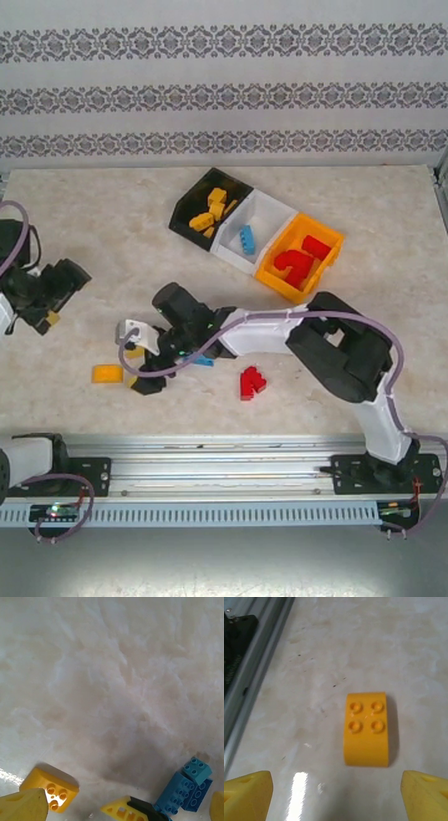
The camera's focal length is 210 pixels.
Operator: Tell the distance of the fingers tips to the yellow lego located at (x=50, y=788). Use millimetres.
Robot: Approximately 169 millimeters.
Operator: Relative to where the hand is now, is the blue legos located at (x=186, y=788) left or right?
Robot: Right.
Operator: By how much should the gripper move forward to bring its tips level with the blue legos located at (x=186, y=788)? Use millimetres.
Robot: Approximately 185 millimeters.
